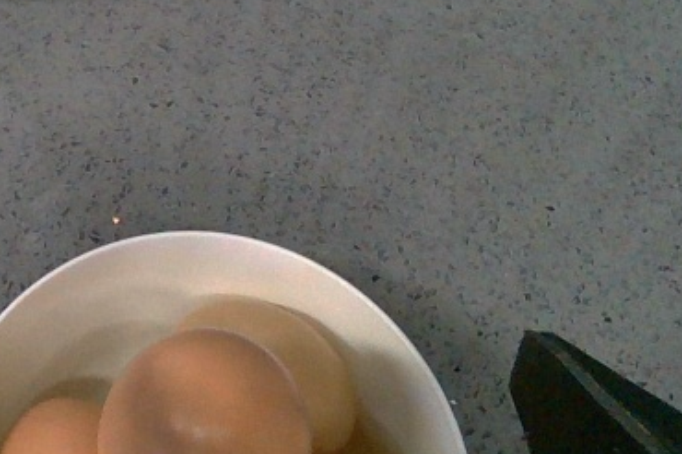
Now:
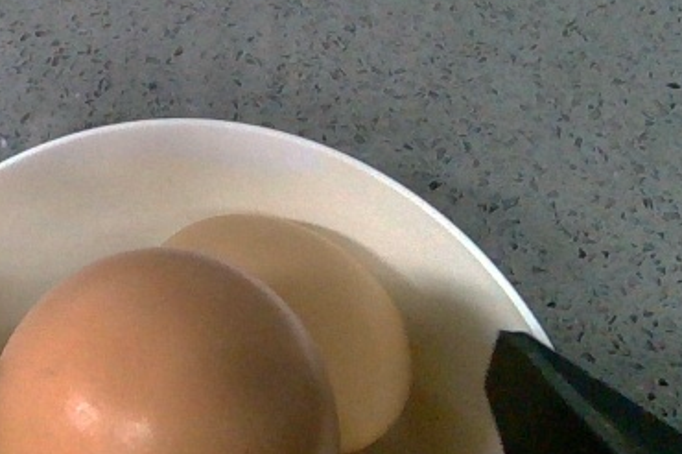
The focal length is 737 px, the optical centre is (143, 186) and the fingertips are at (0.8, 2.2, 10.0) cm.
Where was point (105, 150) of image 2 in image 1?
[148, 253]
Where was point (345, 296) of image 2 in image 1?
[315, 359]
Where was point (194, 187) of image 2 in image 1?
[207, 278]
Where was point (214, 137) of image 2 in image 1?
[223, 244]
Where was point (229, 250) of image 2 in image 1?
[241, 326]
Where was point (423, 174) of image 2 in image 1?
[367, 269]
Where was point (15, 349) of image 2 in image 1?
[122, 389]
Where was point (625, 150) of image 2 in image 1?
[513, 256]
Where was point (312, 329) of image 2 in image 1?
[296, 379]
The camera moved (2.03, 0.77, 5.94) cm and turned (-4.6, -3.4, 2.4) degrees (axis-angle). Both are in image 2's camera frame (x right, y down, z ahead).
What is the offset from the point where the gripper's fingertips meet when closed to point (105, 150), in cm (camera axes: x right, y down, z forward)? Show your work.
Match in image 1: (148, 253)
Lens distortion: small
With the camera's turn undone = (148, 253) rotated by (4.6, 3.4, -2.4) degrees = (193, 193)
Shift in x = 193 - 105 = 88 px
Pixels from centre = 193 - 143 = 50 px
Depth = (focal length * move right - pixels from centre * move ahead) / shift = (737 * 2.03 - 50 * 5.94) / 88 = (1496.11 - 297) / 88 = 1199.11 / 88 = 13.6 cm
Right of the camera = (x - centre x) * depth / focal length = (105 - 143) * 13.6 / 737 = -0.7 cm
Down from the camera = (y - centre y) * depth / focal length = (150 - 186) * 13.6 / 737 = -0.7 cm
Offset = (right, down, depth) - fingertips = (-0.7, -0.7, 13.6) - (0.8, 2.2, 10.0) = (-1.5, -2.9, 3.6) cm
Would the fingertips close on that exact spot? no
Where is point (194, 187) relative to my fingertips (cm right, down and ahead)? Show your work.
Match in image 1: (207, 278)
Lens distortion: small
With the camera's turn undone = (207, 278) rotated by (4.6, 3.4, -2.4) degrees = (253, 215)
Shift in x = 253 - 194 = 59 px
Pixels from centre = 253 - 143 = 110 px
Depth = (focal length * move right - pixels from centre * move ahead) / shift = (737 * 2.03 - 110 * 5.94) / 59 = (1496.11 - 653.4) / 59 = 842.71 / 59 = 14.3 cm
Right of the camera = (x - centre x) * depth / focal length = (194 - 143) * 14.3 / 737 = 1.0 cm
Down from the camera = (y - centre y) * depth / focal length = (187 - 186) * 14.3 / 737 = 0.0 cm
Offset = (right, down, depth) - fingertips = (1.0, 0.0, 14.3) - (0.8, 2.2, 10.0) = (0.2, -2.2, 4.3) cm
Would the fingertips close on that exact spot? no
